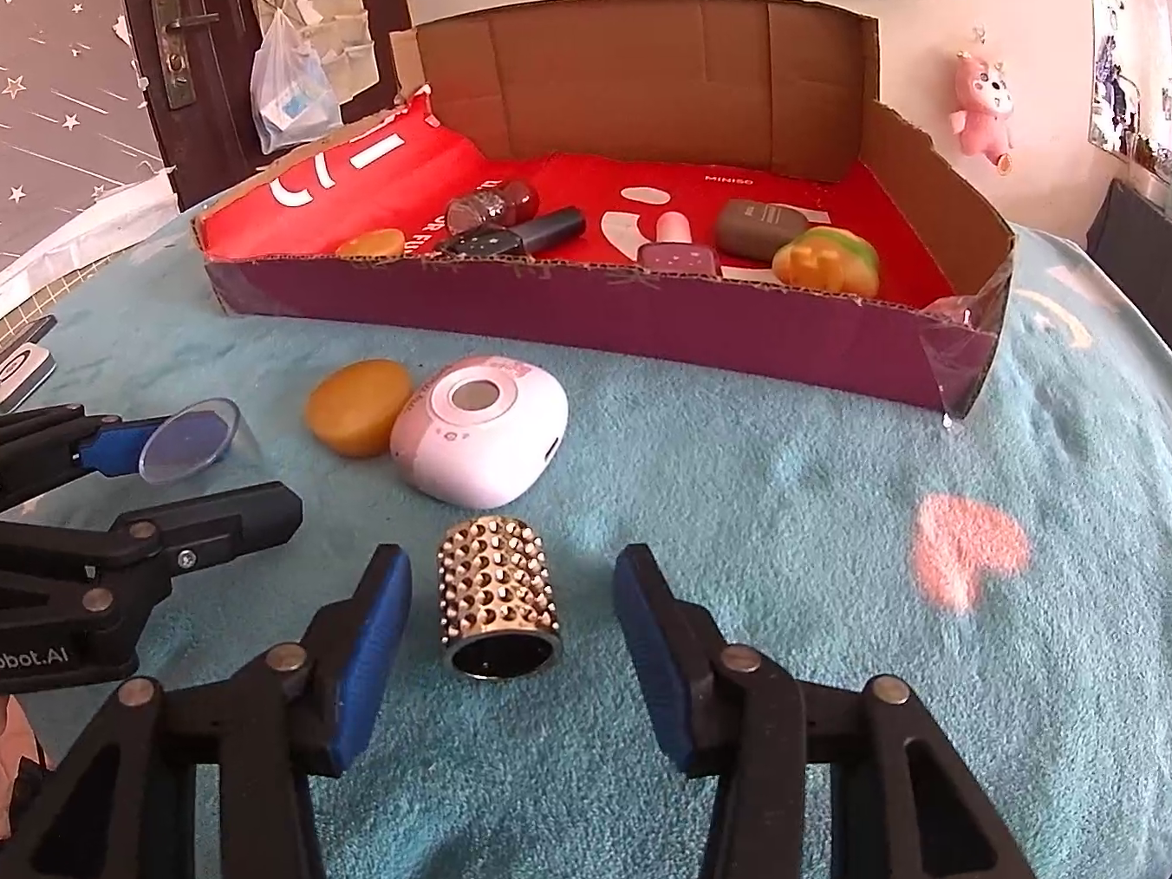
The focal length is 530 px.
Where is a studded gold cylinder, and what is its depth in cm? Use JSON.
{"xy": [501, 632], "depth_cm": 9.2}
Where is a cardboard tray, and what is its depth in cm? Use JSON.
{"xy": [631, 76], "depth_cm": 32.3}
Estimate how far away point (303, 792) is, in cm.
5.1
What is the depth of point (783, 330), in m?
0.149
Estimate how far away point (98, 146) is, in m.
0.564
